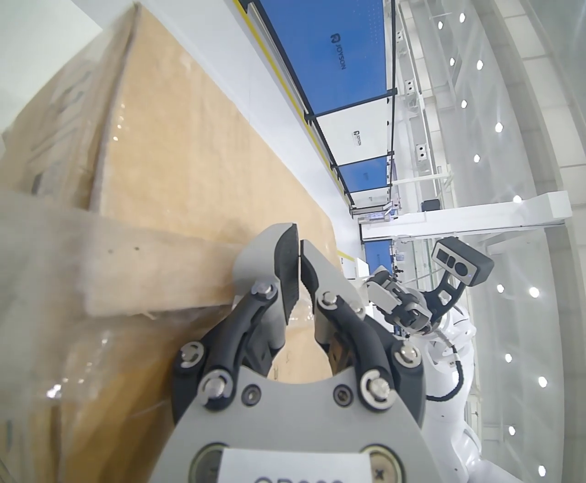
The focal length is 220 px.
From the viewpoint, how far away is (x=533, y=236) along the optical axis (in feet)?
13.862

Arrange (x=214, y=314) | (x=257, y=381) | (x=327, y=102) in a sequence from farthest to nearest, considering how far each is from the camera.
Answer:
(x=327, y=102), (x=214, y=314), (x=257, y=381)

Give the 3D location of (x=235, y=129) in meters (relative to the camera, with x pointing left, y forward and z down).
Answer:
(0.039, 0.132, -0.069)

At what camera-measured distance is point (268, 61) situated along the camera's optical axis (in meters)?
1.905

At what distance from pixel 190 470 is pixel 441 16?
8274 millimetres

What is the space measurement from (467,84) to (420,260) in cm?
464.4

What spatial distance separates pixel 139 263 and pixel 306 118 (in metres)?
3.150

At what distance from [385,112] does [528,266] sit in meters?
4.738

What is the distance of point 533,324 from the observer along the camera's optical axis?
428.8 centimetres

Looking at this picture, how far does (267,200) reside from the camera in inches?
6.30

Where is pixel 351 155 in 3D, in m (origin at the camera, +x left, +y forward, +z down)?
(-0.892, 3.667, -1.455)

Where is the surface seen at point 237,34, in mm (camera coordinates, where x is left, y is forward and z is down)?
(443, 1485, -1491)

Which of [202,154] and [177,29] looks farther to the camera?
[177,29]

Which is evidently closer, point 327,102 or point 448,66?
point 327,102

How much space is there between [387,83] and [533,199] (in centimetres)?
402.0

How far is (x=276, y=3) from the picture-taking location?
1.598 m

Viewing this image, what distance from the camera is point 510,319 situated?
4.856m

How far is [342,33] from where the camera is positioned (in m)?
1.834

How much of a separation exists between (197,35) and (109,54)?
5.224 feet

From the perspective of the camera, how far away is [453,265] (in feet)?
0.924

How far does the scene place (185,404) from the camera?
6.1cm

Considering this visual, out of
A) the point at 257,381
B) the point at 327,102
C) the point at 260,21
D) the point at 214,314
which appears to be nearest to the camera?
the point at 257,381
